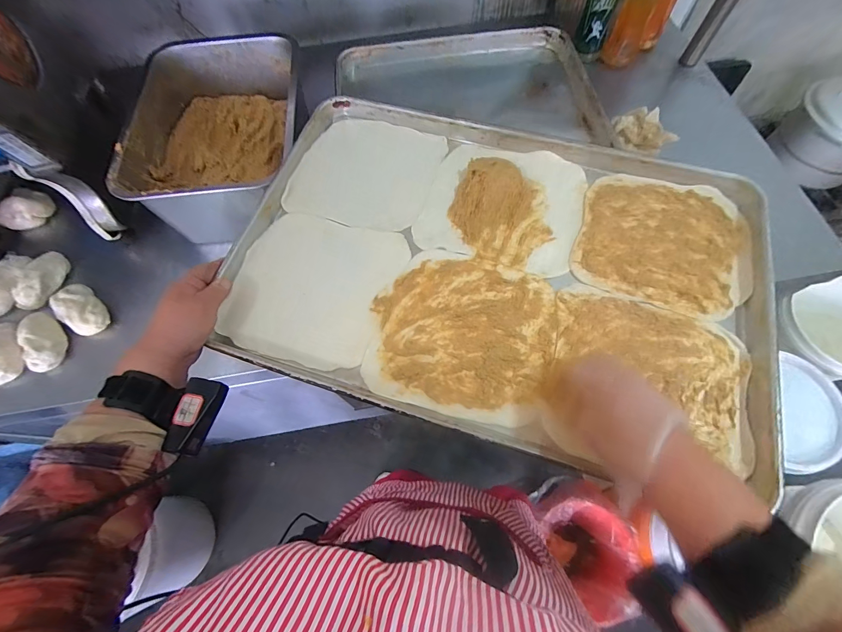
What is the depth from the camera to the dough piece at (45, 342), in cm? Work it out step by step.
Opposite edges: (43, 310), (43, 373)
Physical size across the view ≈ 9.7 cm
Apparent size = 373 − 310 = 63 px
Focal length ≈ 360 px
Depth = focal length × physical size / apparent size = 360 × 9.7 / 63 = 55.4 cm
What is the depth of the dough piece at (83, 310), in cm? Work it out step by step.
Opposite edges: (61, 288), (99, 333)
Physical size across the view ≈ 9.5 cm
Apparent size = √((99 − 61)² + (333 − 288)²) = 59 px
Depth = focal length × physical size / apparent size = 360 × 9.5 / 59 = 58.0 cm
